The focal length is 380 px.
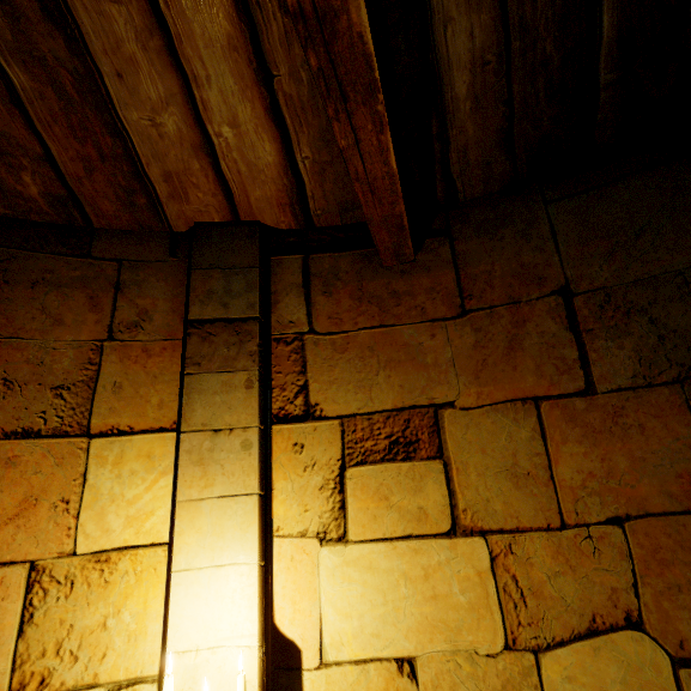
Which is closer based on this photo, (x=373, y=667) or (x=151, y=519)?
(x=373, y=667)

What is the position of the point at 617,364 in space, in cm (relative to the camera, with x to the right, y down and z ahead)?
(154, 11, 211)

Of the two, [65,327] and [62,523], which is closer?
[62,523]

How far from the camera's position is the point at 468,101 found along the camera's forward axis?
6.49ft

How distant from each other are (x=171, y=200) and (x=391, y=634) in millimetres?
2945

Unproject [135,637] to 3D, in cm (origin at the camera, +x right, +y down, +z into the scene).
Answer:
(-112, 157, 213)

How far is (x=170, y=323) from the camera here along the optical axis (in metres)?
2.68

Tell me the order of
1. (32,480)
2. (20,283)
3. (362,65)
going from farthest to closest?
(20,283)
(32,480)
(362,65)

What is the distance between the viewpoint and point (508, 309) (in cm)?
244

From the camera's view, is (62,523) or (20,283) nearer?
(62,523)

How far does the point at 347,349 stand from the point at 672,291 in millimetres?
1910

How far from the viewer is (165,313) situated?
2.70m

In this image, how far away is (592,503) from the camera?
201cm

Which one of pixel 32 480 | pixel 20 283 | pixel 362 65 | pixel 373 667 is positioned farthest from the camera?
pixel 20 283

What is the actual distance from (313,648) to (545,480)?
1579 millimetres

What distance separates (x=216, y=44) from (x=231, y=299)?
1.40 meters

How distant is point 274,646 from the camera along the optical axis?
215 centimetres

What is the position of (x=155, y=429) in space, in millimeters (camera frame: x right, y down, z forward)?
(-1191, 525, 2461)

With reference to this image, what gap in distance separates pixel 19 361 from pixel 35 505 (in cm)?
86

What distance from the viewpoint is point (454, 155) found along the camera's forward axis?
7.64 ft

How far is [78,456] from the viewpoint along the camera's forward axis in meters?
2.34

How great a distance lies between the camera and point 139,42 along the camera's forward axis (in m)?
1.64

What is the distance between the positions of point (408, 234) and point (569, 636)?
7.67 ft
